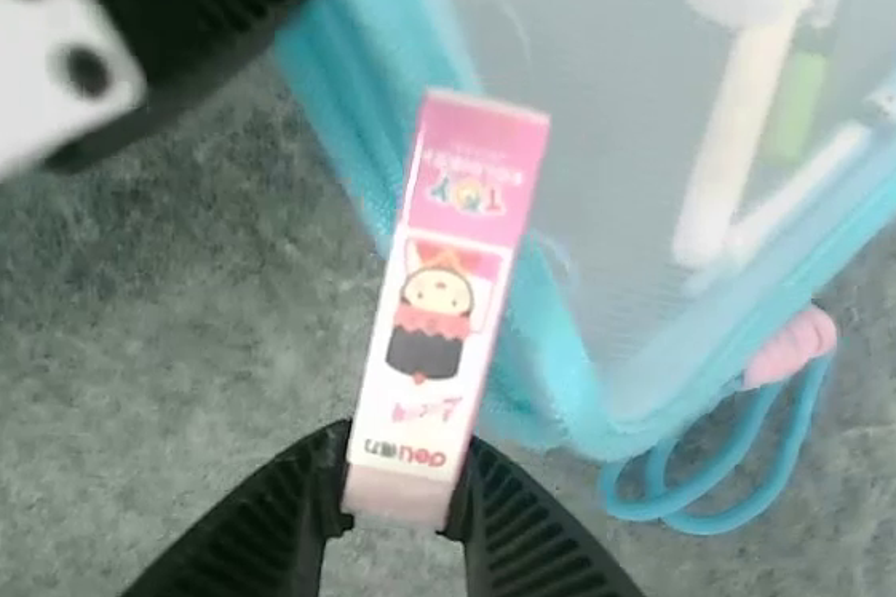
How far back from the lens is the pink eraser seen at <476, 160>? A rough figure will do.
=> ~11 centimeters.
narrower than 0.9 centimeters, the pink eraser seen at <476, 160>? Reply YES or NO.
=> NO.
